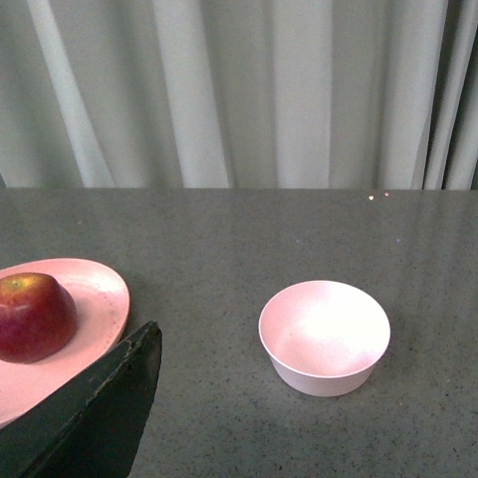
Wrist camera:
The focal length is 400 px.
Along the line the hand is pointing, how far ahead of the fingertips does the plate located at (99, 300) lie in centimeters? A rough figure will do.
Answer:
29
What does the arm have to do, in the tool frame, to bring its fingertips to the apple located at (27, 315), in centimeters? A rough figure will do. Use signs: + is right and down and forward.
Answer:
(-26, 17, 21)
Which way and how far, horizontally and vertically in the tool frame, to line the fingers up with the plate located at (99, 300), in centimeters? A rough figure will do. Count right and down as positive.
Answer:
(-24, 22)
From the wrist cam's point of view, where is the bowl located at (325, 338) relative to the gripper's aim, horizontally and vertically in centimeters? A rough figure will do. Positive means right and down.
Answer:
(3, 23)
